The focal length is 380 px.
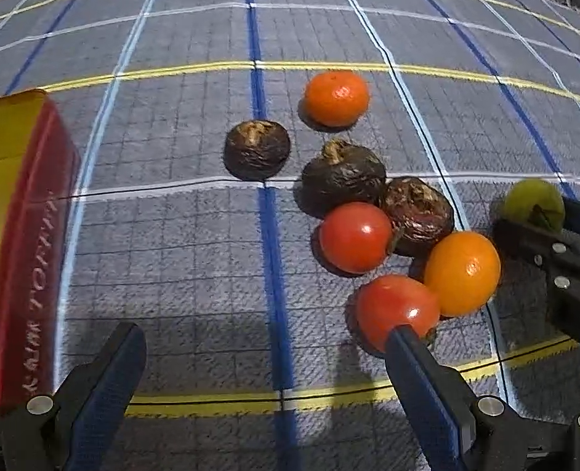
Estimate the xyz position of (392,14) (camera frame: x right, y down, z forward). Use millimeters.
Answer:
(105, -217, 318)

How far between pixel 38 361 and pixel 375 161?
0.564 feet

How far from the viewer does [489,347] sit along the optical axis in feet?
0.512

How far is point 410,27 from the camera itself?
0.306 metres

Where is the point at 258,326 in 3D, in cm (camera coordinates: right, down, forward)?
(-1.3, 3.8, 15.5)

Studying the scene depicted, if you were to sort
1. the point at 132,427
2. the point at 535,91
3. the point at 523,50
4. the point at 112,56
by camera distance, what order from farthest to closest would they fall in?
the point at 523,50
the point at 535,91
the point at 112,56
the point at 132,427

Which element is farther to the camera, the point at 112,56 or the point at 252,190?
the point at 112,56

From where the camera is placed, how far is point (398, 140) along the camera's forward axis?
0.722 ft

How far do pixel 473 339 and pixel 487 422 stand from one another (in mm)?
98

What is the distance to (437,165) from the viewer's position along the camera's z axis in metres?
0.212

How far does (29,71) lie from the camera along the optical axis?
0.810 feet

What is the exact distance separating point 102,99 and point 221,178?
118 millimetres

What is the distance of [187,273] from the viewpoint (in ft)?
0.543

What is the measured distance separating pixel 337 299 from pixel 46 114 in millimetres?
167

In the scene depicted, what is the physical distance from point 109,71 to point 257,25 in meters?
0.129

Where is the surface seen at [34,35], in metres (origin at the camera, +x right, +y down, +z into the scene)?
(-0.260, -0.207, 0.283)

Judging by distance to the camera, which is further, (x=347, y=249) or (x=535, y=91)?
(x=535, y=91)

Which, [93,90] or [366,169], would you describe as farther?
[93,90]

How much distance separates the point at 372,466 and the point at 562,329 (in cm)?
9.2

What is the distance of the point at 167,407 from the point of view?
5.27 inches

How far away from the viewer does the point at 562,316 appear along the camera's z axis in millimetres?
116

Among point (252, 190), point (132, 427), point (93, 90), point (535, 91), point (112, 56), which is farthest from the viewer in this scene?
point (535, 91)

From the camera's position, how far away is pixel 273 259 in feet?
0.566
